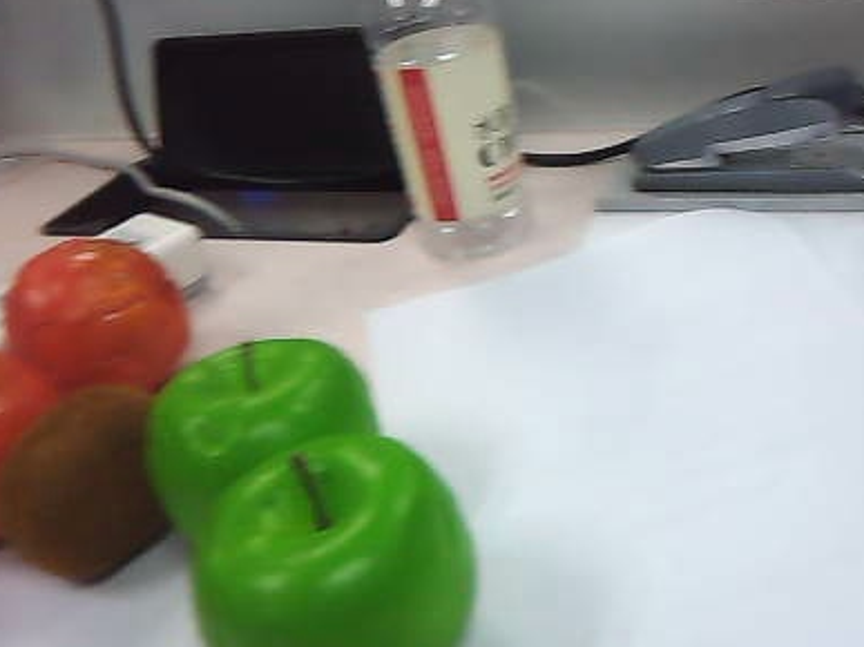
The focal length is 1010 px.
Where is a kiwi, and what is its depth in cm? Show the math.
Position in the image: (79, 512)
Edges: (64, 397), (90, 580)
Size in the image = √((90 - 64)² + (580 - 397)²) = 185 px
Actual size ≈ 6.7 cm
Depth = focal length × actual size / size in the image = 1010 × 6.7 / 185 = 36.6 cm
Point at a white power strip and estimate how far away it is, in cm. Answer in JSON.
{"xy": [173, 242], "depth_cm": 53.8}
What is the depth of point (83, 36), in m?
0.752
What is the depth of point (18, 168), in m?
0.776
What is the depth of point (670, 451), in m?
0.384
